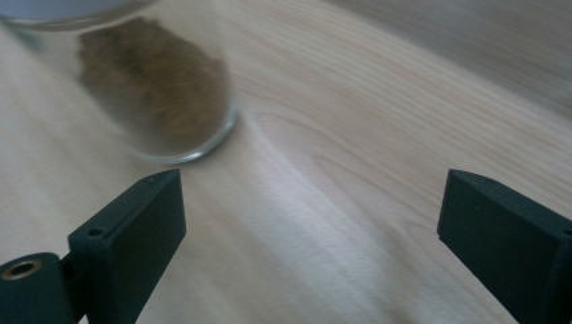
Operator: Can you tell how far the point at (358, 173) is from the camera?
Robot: 3.2 inches
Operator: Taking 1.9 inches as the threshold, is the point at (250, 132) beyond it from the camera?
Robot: yep
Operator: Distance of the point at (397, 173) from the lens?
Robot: 3.2 inches
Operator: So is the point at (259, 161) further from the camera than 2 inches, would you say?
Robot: yep
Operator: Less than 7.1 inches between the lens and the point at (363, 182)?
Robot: yep
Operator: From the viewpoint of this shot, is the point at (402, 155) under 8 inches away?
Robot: yep
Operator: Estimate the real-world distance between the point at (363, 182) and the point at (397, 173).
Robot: 0.4 inches
